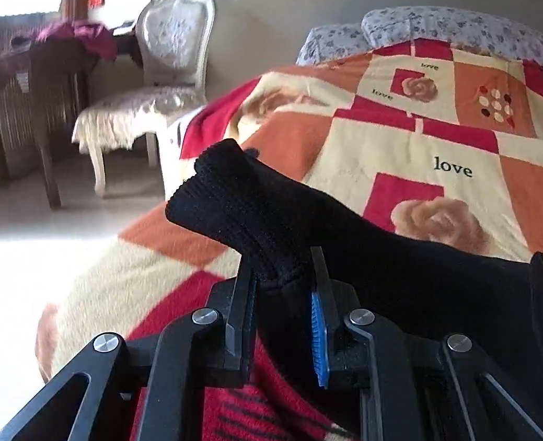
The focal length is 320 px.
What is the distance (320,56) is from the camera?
103.7cm

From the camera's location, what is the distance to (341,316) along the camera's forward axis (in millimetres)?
87

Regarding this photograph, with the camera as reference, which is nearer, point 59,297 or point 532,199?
point 59,297

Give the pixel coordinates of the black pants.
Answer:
(415, 283)

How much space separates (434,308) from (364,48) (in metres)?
1.074

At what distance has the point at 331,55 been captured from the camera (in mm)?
1020

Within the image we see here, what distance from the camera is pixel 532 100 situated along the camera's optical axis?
0.677 m

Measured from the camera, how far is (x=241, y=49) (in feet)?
4.850

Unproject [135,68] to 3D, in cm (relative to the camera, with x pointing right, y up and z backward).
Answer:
(-79.8, 85.3, -158.7)

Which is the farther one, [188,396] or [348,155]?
[348,155]

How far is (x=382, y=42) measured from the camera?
37.61 inches

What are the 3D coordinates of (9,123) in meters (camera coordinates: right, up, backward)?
(-1.559, 0.505, -1.359)

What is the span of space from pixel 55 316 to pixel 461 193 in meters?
0.410

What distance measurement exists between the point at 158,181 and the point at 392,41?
1301mm

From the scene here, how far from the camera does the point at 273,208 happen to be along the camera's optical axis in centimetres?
10.9

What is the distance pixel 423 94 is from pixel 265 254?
810mm

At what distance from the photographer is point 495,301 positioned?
0.165 metres

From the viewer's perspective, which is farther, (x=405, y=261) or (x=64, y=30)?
(x=64, y=30)
